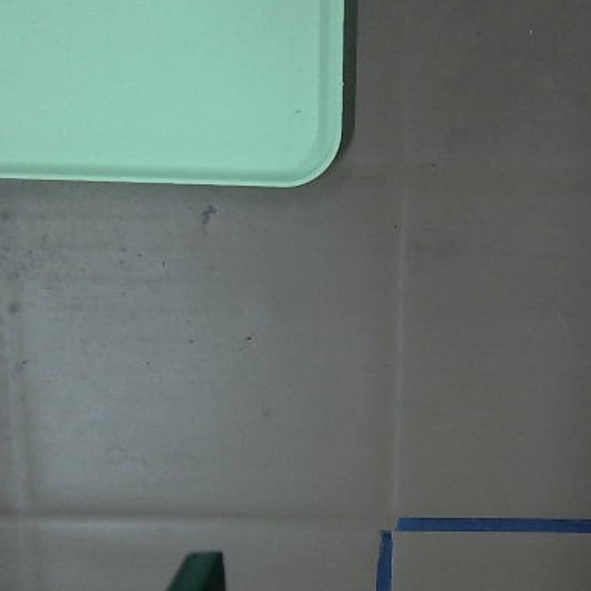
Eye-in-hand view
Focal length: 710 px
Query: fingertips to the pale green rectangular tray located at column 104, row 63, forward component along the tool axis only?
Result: 27 centimeters
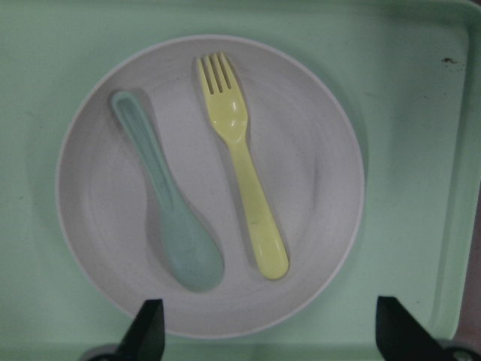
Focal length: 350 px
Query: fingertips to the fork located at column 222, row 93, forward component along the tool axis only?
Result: 8 centimeters
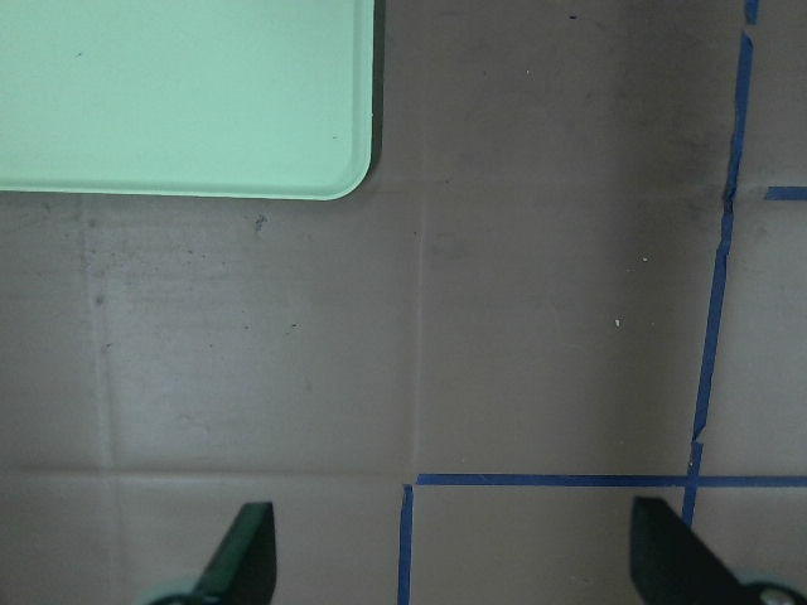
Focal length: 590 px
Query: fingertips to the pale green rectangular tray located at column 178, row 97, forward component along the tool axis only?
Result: 27 centimeters
